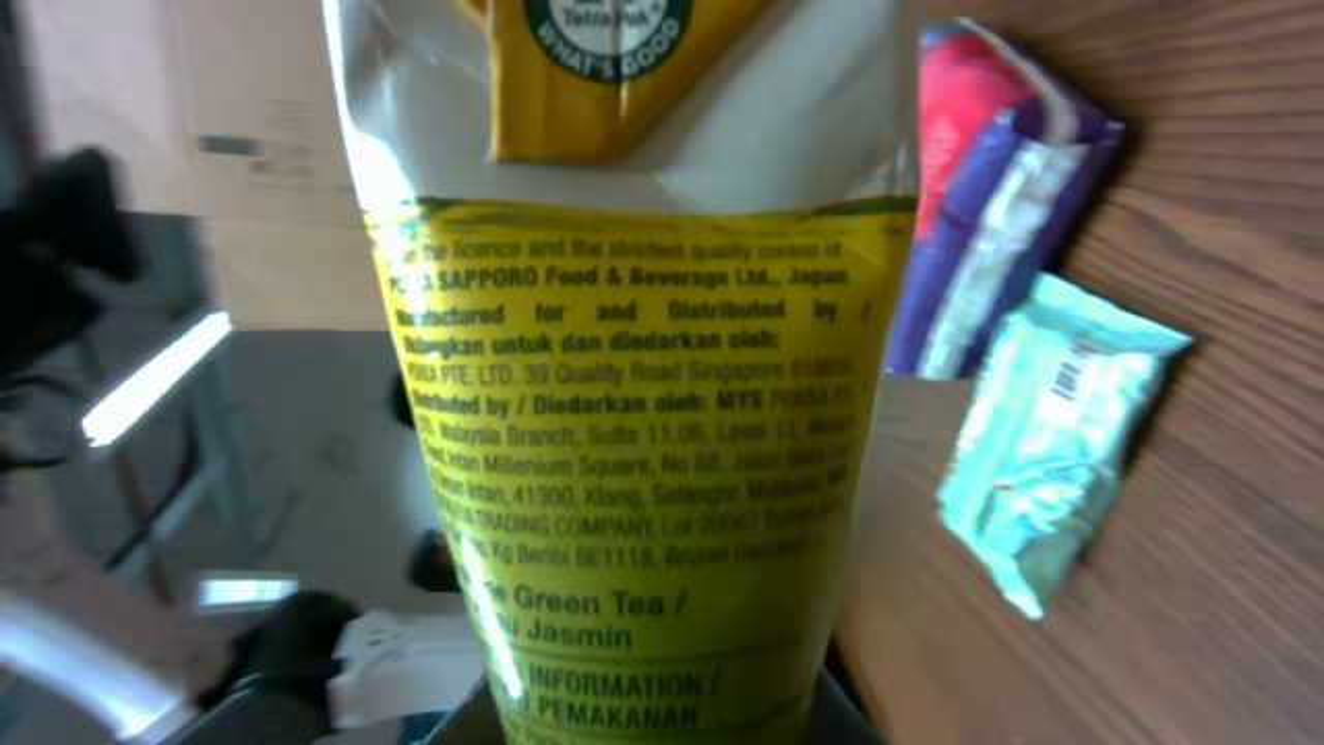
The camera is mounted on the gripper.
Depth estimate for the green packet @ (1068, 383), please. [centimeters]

The green packet @ (1068, 383) sits about 25.6 cm away.

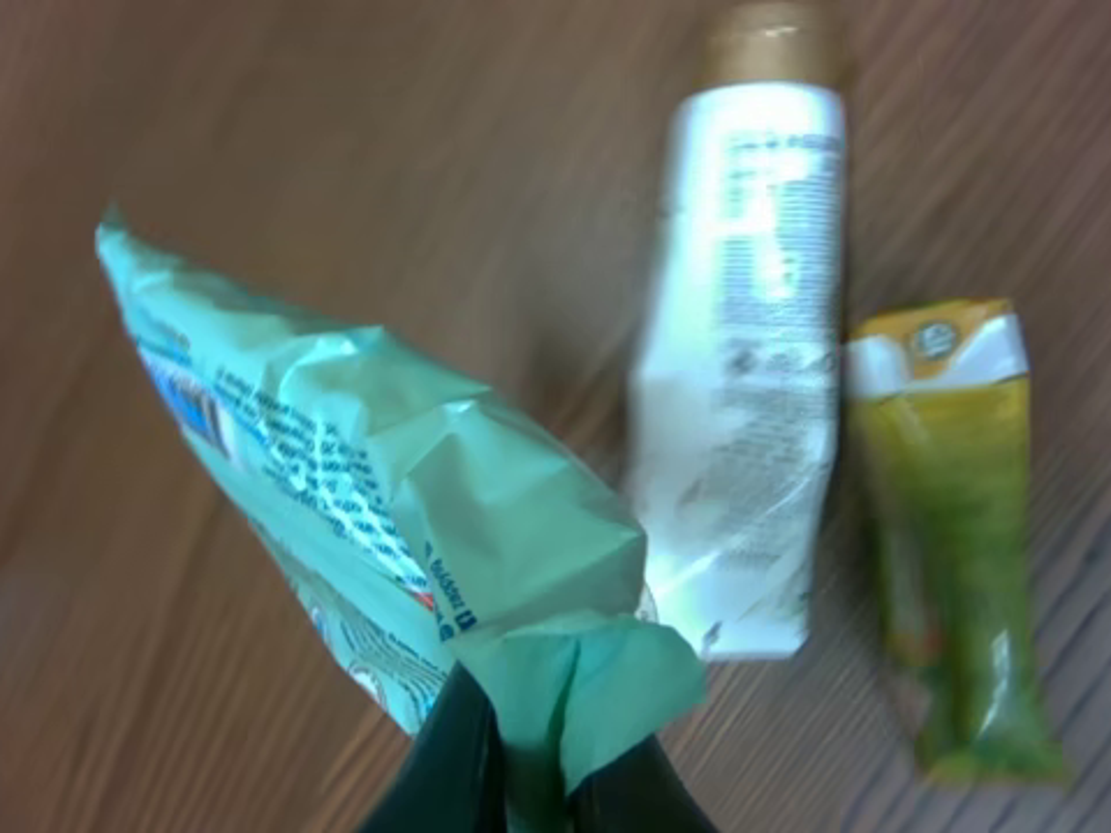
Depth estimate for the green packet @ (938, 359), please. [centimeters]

The green packet @ (938, 359) sits about 20.4 cm away.

